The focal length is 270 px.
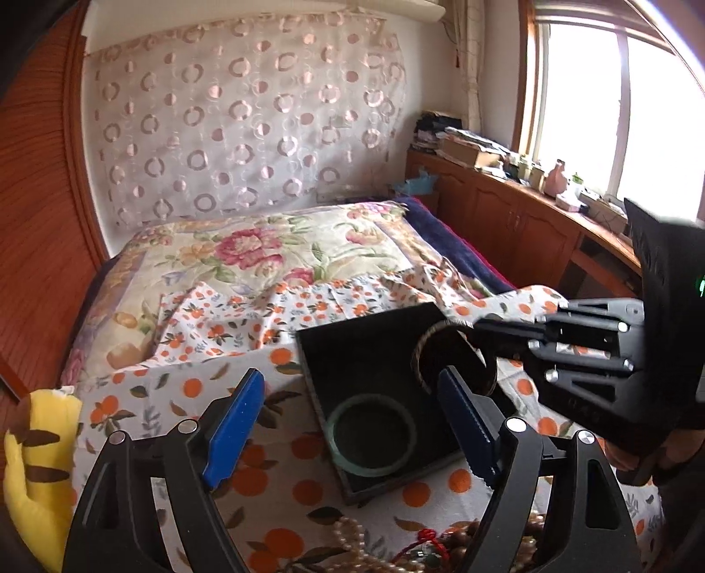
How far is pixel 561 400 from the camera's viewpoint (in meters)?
0.096

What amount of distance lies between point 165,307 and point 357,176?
5.634 ft

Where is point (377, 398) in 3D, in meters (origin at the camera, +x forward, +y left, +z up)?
(0.216, -0.021, -0.083)

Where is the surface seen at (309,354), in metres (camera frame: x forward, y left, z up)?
(0.217, 0.035, -0.045)

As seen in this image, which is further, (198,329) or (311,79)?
(311,79)

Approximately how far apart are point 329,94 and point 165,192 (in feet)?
4.412

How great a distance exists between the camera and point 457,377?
0.339ft

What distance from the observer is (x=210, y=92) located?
1.193m

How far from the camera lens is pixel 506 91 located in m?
1.275

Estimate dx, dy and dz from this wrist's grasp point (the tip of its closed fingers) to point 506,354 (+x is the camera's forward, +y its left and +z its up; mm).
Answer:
(14, -95, 1)

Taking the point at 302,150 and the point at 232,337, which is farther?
the point at 302,150

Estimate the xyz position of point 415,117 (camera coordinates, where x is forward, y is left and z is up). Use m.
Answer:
(1.794, -0.513, 1.478)

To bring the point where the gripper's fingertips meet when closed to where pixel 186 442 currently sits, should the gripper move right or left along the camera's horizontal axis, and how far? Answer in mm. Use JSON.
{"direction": "left", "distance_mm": 50}

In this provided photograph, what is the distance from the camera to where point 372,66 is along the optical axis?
1.422 meters

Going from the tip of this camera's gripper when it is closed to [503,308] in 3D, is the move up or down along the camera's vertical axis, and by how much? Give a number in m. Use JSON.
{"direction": "up", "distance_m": 0.023}

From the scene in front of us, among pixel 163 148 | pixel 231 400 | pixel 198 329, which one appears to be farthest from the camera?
pixel 163 148

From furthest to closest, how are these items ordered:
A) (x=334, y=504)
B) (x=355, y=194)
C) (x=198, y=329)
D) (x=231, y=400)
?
(x=355, y=194) > (x=198, y=329) > (x=334, y=504) > (x=231, y=400)

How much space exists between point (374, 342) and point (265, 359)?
0.350ft

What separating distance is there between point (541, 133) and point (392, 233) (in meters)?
1.505

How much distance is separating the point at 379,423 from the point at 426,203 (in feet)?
5.978

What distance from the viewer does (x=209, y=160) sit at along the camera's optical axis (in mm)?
1489

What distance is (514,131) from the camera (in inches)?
54.73

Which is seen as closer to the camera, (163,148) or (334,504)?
(334,504)

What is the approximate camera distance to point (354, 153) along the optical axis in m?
1.829

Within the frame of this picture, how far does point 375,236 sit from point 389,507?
1.011 meters

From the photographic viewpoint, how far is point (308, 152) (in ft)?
5.683

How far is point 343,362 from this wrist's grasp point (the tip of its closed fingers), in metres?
0.109
